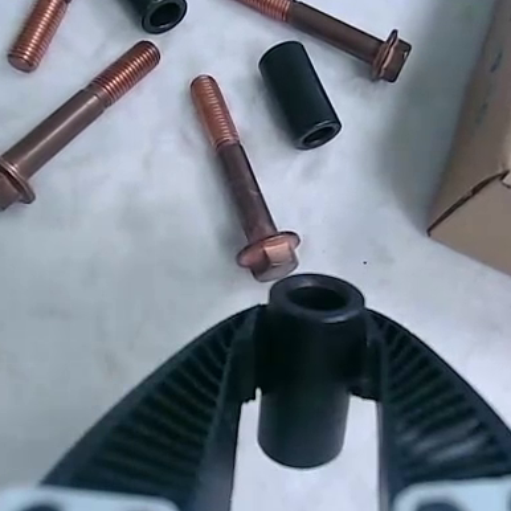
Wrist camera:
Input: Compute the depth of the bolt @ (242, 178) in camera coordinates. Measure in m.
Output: 0.194 m
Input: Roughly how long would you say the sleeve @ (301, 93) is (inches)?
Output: 1.5 in
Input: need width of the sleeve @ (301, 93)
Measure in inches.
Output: 0.6 in
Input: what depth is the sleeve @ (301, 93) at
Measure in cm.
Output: 20.3 cm
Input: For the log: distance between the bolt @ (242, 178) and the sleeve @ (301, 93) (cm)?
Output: 3.6 cm
